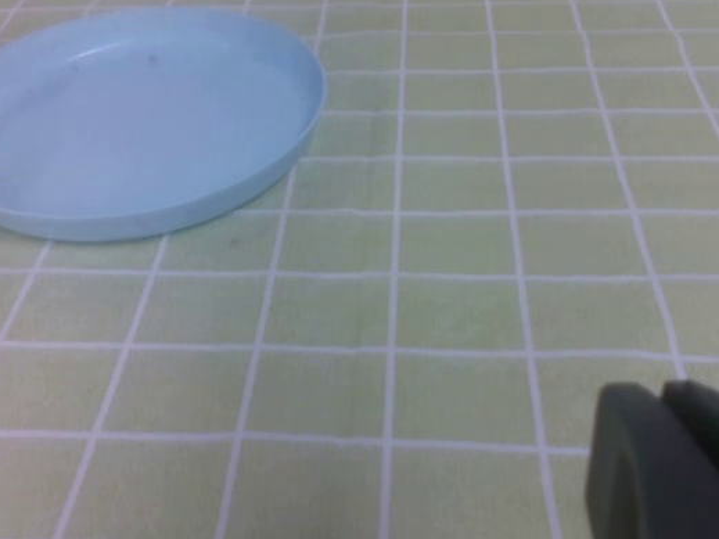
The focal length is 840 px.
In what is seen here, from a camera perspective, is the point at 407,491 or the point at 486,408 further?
the point at 486,408

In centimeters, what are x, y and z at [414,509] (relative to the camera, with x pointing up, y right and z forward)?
(-7.4, 1.7, 25.8)

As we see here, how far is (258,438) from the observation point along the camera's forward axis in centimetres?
28.0

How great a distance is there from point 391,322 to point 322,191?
0.298 feet

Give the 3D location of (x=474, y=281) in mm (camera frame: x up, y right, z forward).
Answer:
(-5, 46, 336)

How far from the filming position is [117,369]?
30.6cm

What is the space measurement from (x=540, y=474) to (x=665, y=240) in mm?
134

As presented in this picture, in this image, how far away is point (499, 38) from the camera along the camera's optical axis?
0.494 m

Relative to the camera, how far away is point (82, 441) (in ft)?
0.924

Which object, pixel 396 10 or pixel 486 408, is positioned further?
pixel 396 10

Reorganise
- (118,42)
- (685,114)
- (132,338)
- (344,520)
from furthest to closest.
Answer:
(118,42)
(685,114)
(132,338)
(344,520)

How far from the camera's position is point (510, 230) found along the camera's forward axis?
0.360 m

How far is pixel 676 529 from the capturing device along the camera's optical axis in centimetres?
7.8

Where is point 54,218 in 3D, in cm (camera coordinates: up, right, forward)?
(2.1, -12.5, 34.5)

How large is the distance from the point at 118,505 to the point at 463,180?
21.1cm

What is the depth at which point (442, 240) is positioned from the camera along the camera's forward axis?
0.356 metres

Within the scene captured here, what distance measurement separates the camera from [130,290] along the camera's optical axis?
1.112ft

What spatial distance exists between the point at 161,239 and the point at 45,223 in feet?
0.155

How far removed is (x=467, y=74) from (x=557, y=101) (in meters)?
0.054

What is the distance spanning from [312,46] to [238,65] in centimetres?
4.9

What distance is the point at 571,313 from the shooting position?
32.1cm

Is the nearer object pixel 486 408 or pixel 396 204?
pixel 486 408

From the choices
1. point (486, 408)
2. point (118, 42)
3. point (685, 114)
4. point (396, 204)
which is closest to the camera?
point (486, 408)
